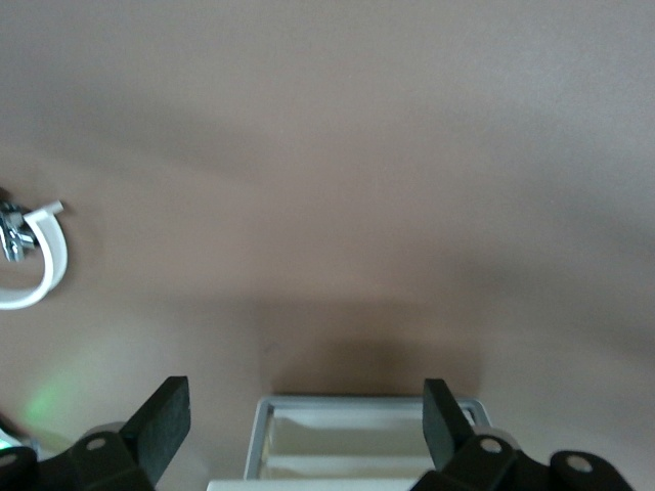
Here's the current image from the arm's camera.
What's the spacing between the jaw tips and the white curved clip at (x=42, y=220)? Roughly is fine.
36 cm
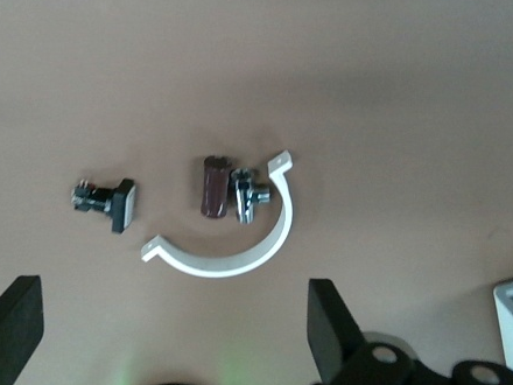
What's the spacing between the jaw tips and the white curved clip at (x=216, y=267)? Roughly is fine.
37 cm
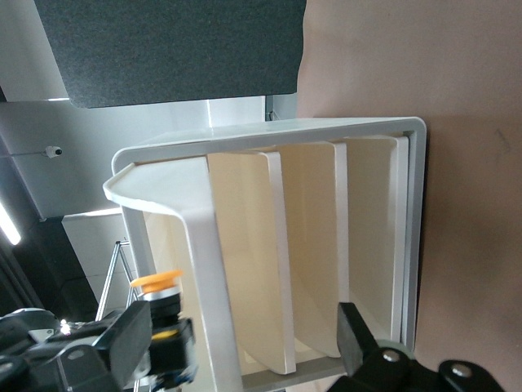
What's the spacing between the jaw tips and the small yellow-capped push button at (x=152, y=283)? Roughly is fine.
15 cm
